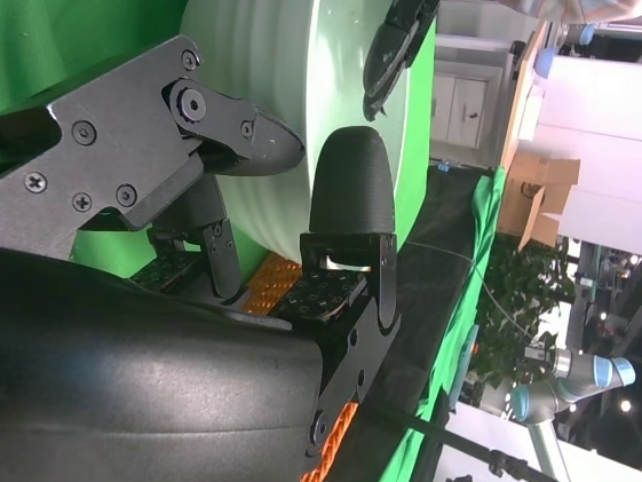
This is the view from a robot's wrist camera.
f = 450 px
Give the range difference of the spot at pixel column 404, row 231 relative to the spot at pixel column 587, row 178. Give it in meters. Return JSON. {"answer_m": -1.55}
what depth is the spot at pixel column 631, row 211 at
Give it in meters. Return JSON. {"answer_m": 2.32}
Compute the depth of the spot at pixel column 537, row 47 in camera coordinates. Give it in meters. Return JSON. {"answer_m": 1.84}
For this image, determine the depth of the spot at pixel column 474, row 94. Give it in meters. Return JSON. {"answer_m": 2.02}
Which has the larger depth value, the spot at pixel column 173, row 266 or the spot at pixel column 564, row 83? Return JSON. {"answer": "spot at pixel column 564, row 83"}
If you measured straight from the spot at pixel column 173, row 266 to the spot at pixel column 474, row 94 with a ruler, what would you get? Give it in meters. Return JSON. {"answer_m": 2.11}
